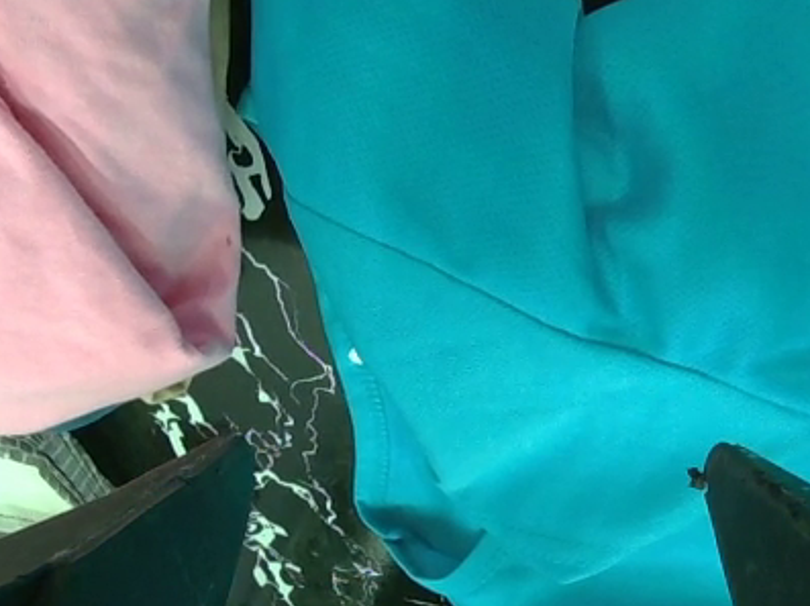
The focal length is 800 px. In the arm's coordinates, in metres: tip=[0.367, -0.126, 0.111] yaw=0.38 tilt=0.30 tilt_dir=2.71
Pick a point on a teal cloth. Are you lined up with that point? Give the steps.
Teal cloth: at (798, 207)
Going straight down, the gripper lands at: (529, 301)
Gap right in the image ≈ 0.059 m
Gap up in the image ≈ 0.021 m
Image right, in the arm's axes = (cos(yaw), sin(yaw)) = (cos(0.38), sin(0.38)) = (0.929, 0.371)
Image up, in the arm's axes = (-sin(yaw), cos(yaw)) = (-0.371, 0.929)
Move = gap right × image right + gap up × image up = 0.059 × (0.929, 0.371) + 0.021 × (-0.371, 0.929) = (0.047, 0.041) m
New position = tip + move = (0.367, -0.126) + (0.047, 0.041) = (0.414, -0.085) m
Length of the move = √(0.047² + 0.041²) = 0.062 m
Lined up (within 0.02 m)? 0.062 ≥ 0.02, so no
